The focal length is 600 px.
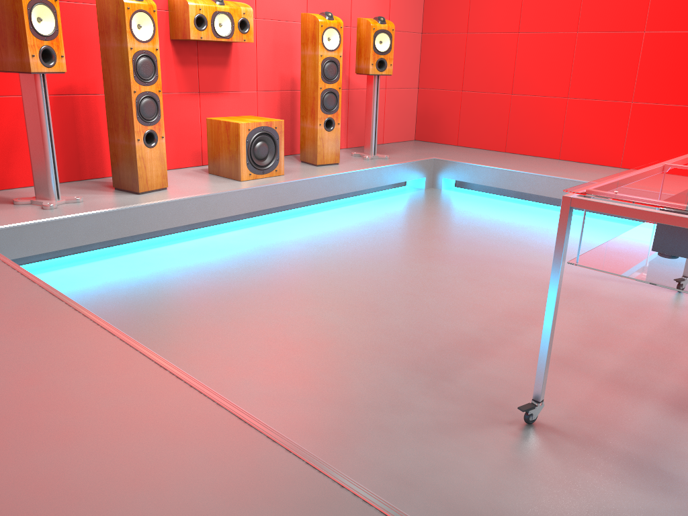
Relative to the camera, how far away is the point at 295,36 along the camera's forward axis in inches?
179

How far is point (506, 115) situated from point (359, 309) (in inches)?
133

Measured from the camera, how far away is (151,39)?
10.3 ft

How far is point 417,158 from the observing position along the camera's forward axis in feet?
15.8

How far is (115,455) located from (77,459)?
0.07 meters

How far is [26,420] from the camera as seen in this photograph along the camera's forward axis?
125 centimetres

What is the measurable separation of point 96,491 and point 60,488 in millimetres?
67

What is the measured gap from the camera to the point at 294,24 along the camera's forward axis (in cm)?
450

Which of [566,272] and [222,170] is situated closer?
[566,272]

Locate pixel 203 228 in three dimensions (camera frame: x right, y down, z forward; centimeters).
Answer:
(-85, -18, 360)

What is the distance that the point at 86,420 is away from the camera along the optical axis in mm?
1261

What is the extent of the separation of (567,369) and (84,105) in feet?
9.86

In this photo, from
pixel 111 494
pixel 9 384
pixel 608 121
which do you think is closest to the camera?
pixel 111 494

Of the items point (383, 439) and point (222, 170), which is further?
point (222, 170)

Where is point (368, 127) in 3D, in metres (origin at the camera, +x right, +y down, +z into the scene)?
(0.19, -1.04, 4.74)

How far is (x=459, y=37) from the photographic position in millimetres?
5383

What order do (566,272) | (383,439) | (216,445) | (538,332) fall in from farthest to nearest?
(566,272) > (538,332) > (383,439) > (216,445)

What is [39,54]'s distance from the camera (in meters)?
2.75

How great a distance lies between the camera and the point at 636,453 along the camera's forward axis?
63.7 inches

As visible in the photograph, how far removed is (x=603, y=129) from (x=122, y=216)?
368 centimetres

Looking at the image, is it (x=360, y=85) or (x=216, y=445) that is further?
(x=360, y=85)

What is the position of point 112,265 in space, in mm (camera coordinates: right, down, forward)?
(-1134, 38, 2918)

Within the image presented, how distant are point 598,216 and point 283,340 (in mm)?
2885
